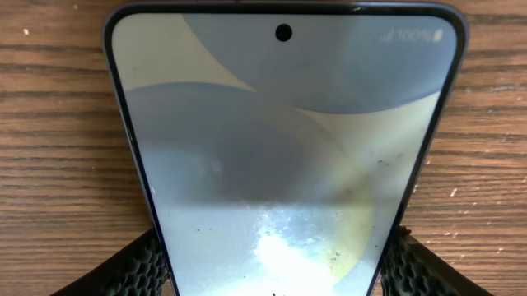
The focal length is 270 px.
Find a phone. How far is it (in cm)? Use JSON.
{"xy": [282, 95], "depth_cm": 6.0}
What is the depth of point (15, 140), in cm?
7.8
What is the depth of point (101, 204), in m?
0.091
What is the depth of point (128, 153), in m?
0.080
